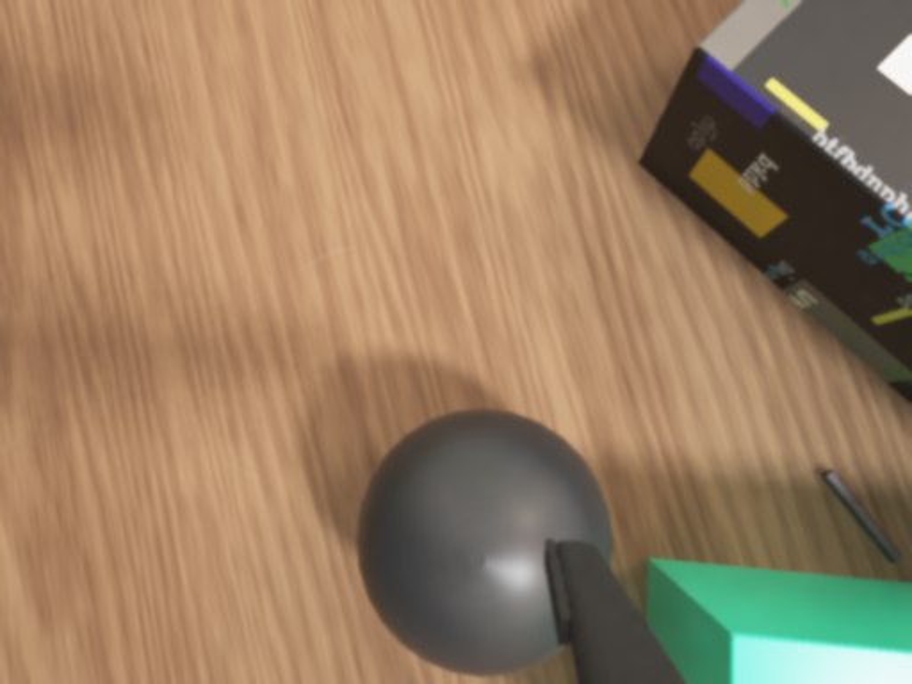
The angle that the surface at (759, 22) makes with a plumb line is 90°.
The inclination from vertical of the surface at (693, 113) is 0°.
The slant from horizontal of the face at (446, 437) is 56°.
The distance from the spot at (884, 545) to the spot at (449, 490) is 5.5 inches.
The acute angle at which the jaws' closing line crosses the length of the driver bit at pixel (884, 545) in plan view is 54°.
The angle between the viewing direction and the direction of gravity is 9°.
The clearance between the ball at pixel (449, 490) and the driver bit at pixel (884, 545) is 2.9 inches.
